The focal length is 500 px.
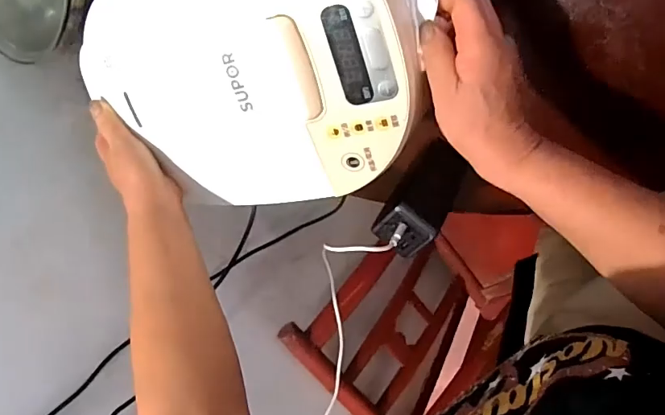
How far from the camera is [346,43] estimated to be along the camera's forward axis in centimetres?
31.3

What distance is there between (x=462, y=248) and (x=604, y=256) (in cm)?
69.8

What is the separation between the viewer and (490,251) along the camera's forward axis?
98.6 centimetres

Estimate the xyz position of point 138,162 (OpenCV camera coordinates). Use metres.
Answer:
(-0.171, -0.043, 0.416)

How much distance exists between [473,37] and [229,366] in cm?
30.4

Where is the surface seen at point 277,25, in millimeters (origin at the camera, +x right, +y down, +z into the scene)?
(-37, -122, 315)

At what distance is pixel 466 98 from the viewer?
0.298 meters

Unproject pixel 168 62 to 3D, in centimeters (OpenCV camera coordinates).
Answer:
(-12.8, -11.7, 36.5)

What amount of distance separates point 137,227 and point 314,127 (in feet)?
0.568

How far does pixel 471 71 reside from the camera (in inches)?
11.62

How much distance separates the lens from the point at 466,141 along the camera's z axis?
31.3 cm

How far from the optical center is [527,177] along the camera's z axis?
12.15 inches

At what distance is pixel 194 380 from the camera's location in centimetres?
34.6

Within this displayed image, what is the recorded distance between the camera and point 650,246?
0.892ft

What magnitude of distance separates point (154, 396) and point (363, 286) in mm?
483

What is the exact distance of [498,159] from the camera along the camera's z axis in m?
0.309

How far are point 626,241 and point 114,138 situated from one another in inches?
16.50
